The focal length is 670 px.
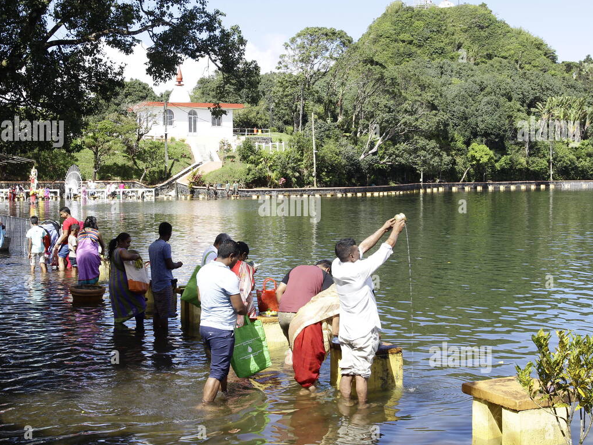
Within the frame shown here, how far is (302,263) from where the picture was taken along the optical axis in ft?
70.9

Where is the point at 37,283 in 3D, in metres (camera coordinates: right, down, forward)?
(-6.59, 1.55, 17.03)

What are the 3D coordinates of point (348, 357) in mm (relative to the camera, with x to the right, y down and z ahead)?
(619, 1598, 7934)

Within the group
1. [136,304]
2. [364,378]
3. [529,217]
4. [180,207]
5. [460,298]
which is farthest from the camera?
[180,207]

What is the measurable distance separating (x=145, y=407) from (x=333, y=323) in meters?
2.54

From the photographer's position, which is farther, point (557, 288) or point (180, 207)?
point (180, 207)

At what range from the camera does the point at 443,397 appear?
29.1ft

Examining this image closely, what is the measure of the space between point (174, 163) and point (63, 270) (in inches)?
2223

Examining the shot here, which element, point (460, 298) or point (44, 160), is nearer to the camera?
point (460, 298)

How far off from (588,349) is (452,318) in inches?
336

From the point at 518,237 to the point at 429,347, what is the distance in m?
19.2

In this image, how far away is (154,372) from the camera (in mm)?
9646

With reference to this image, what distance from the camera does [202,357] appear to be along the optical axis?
34.4 ft

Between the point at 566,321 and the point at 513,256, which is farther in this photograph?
the point at 513,256

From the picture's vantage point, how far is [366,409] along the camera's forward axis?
8050 mm

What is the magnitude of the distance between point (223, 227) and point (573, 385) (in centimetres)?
3044

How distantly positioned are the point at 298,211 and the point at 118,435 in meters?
41.0

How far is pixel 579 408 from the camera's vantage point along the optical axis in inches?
228

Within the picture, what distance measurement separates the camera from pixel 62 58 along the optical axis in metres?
15.7

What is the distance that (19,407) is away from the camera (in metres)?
8.24

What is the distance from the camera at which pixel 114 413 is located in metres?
8.03

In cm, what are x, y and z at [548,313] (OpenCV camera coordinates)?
(528, 190, 1413)

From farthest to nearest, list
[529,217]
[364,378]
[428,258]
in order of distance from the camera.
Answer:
[529,217] → [428,258] → [364,378]
